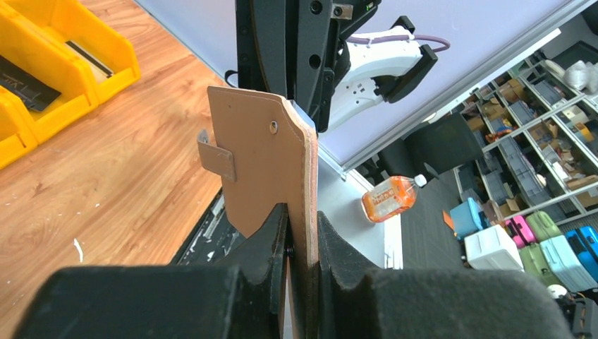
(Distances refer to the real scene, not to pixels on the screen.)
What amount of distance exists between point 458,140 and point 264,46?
8.794ft

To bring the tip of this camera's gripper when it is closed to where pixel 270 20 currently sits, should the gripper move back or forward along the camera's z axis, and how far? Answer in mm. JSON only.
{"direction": "forward", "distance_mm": 36}

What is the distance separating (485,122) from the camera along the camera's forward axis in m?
5.11

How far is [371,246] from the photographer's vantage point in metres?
0.89

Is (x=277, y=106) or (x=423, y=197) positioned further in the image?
(x=423, y=197)

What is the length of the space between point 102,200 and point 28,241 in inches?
4.00

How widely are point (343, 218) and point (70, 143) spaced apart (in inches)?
25.42

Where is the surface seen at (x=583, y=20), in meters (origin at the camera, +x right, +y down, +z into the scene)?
(4.333, -2.363, 4.686)

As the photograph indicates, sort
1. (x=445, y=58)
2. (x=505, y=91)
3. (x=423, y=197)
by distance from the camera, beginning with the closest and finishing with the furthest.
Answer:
1. (x=445, y=58)
2. (x=423, y=197)
3. (x=505, y=91)

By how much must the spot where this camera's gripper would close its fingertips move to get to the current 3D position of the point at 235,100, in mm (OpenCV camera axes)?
(-34, -54, 1)

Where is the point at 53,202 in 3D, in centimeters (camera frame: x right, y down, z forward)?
(-34.8, 4.1, 41.6)

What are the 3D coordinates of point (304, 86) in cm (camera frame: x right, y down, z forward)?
(0.0, -5.4, 19.1)

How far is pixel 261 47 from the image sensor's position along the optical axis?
0.19 meters

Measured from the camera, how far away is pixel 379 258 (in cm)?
88.3

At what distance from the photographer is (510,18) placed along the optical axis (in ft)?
2.22

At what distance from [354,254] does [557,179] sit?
4.99 m

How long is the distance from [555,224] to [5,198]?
14.848ft

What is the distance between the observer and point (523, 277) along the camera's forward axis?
0.03 meters

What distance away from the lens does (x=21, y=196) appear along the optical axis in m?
0.40

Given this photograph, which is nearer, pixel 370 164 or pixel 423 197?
pixel 370 164

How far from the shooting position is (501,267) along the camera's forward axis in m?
3.20

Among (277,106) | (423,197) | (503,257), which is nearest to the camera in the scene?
(277,106)

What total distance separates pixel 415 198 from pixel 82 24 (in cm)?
86.6

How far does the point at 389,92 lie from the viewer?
0.54 metres

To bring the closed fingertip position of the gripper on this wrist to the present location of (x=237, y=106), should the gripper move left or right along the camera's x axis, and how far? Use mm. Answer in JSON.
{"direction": "left", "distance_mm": 33}

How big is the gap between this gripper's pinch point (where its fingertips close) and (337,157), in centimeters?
85.5

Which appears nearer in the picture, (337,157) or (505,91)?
(337,157)
